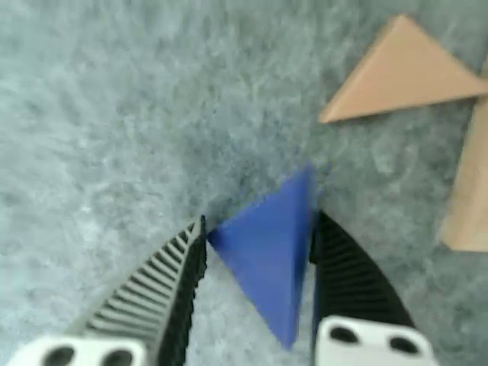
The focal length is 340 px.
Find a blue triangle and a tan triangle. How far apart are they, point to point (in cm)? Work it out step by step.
Blue triangle: at (261, 244), depth ≈ 11.2 cm
Tan triangle: at (406, 72), depth ≈ 9.7 cm
Gap across the image ≈ 6.4 cm
Depth gap = 11.2 - 9.7 = 1.5 cm
Distance = √(gap across the image² + depth gap²) = √(6.4² + 1.5²) = 6.6 cm
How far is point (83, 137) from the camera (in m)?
0.12
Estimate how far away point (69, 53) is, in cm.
10.7
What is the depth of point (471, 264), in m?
0.13
